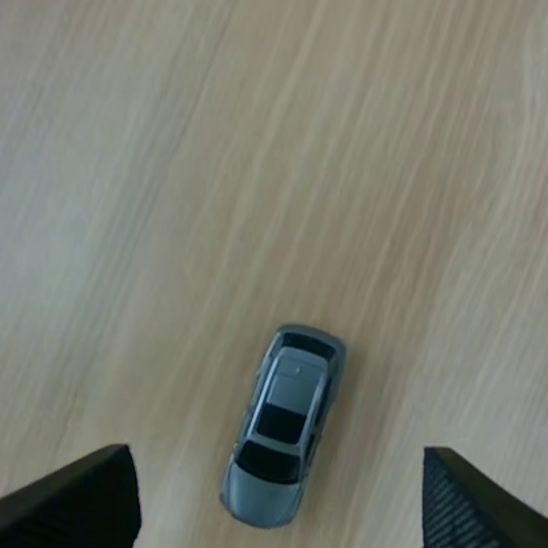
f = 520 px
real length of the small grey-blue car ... 7 cm
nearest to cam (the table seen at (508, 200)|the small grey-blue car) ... the small grey-blue car
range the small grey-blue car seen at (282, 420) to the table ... 12 cm
